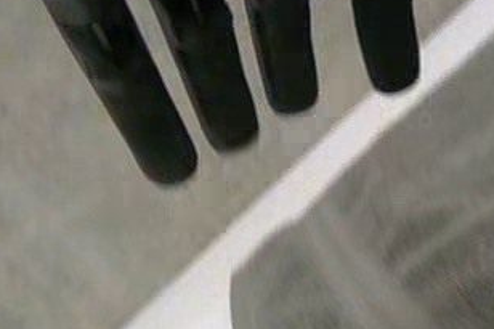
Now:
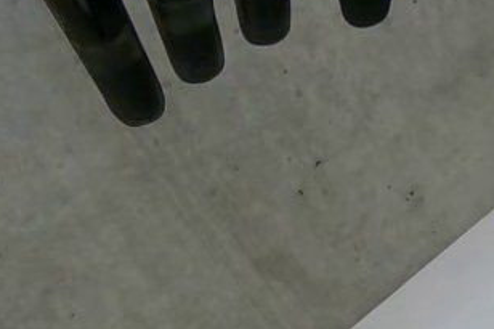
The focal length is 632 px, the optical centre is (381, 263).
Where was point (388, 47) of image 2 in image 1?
out of view
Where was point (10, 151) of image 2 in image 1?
out of view
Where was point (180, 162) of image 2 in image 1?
out of view
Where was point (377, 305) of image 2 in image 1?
out of view
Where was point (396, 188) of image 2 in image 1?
out of view
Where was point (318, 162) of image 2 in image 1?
out of view
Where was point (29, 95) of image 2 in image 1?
out of view
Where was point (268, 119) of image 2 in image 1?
out of view
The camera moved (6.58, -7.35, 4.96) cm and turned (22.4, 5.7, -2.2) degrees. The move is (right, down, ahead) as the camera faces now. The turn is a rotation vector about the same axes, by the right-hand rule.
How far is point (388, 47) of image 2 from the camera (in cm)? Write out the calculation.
Match in image 1: out of view, so can't triangulate
Estimated depth ≈ 73.8 cm
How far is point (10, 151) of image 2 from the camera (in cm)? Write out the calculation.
Match in image 1: out of view, so can't triangulate
Estimated depth ≈ 56.8 cm
